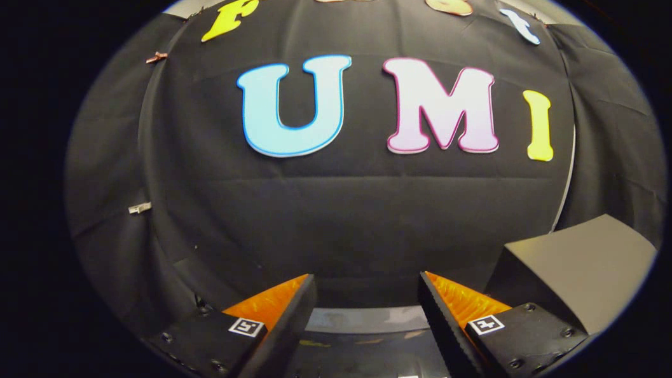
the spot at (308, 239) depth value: 24.5 inches.
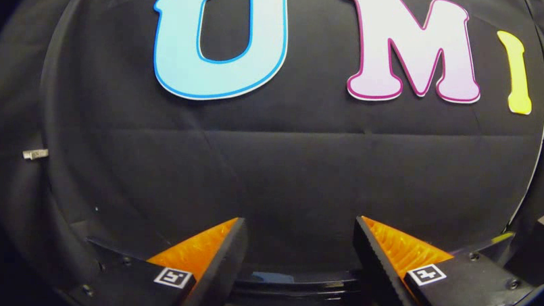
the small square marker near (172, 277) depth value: 2.8 inches.
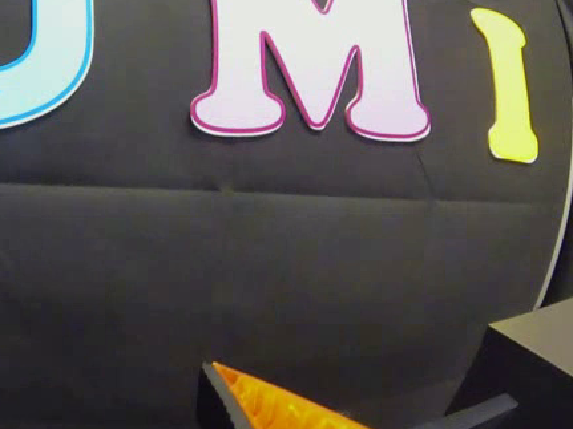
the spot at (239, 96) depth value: 19.9 inches.
